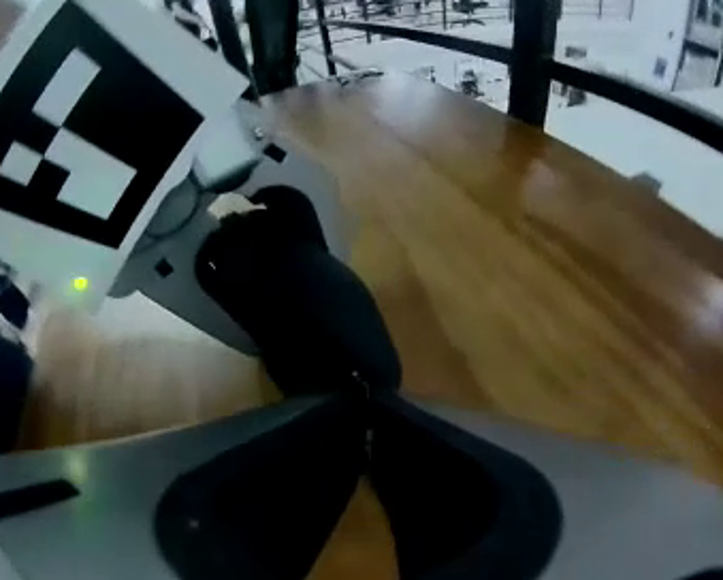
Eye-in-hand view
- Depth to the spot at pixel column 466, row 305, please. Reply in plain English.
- Estimated at 21.0cm.
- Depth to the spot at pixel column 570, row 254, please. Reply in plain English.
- Estimated at 21.9cm.
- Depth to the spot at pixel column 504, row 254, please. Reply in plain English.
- Estimated at 23.1cm.
